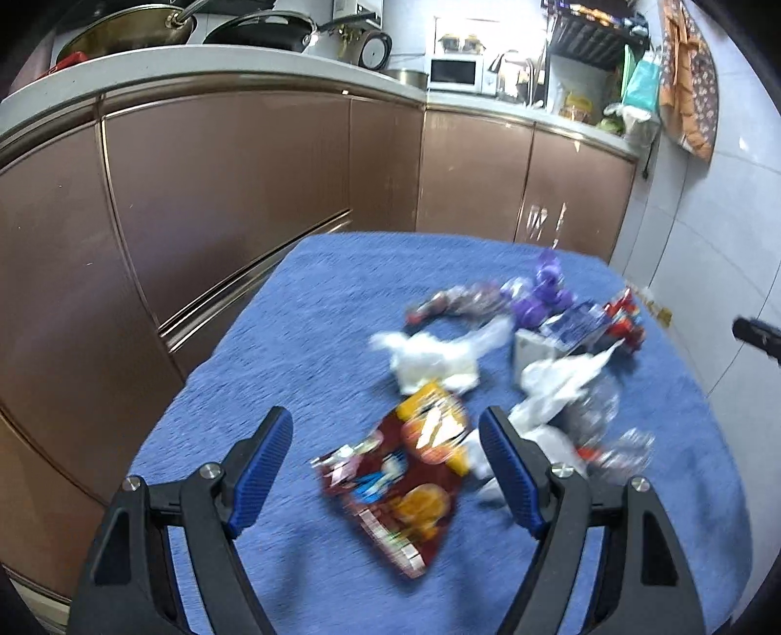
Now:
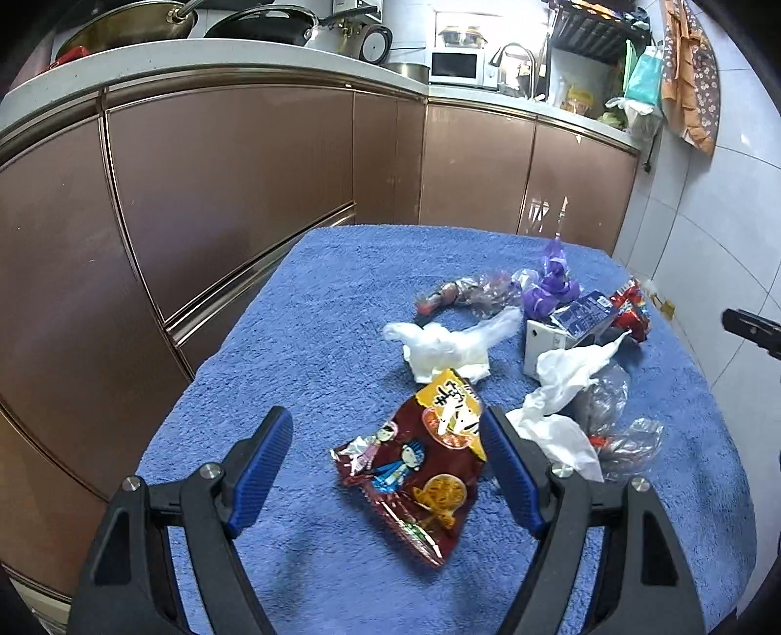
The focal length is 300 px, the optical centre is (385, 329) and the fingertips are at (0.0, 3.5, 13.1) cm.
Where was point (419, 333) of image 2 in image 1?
[407, 342]
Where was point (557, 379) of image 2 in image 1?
[544, 391]
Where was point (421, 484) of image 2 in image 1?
[402, 495]
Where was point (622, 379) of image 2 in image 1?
[613, 389]
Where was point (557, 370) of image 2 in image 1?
[545, 382]
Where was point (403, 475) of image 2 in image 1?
[387, 484]
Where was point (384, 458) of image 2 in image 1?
[368, 467]
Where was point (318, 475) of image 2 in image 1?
[304, 483]
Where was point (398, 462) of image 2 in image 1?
[382, 471]
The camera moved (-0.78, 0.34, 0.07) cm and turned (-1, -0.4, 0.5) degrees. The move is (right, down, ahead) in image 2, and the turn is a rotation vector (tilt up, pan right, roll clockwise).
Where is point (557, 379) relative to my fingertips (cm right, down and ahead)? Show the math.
Same point in image 1: (544, 391)
Lens distortion: too large to triangulate
Depth ≈ 15.9 cm
Right of the camera ≈ 10.4 cm
Down from the camera ≈ 3.1 cm
From the fingertips = (right, down, depth) − fingertips = (10.4, 3.1, 15.9) − (0.0, 3.5, 13.1) = (10.4, -0.4, 2.8) cm
Between the fingers? no
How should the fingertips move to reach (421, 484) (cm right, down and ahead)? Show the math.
Same point in image 1: (402, 495)
Lens distortion: too large to triangulate
Depth ≈ 13.6 cm
Right of the camera ≈ 1.8 cm
Down from the camera ≈ 7.8 cm
From the fingertips = (right, down, depth) − fingertips = (1.8, 7.8, 13.6) − (0.0, 3.5, 13.1) = (1.8, 4.3, 0.5) cm
Between the fingers? no
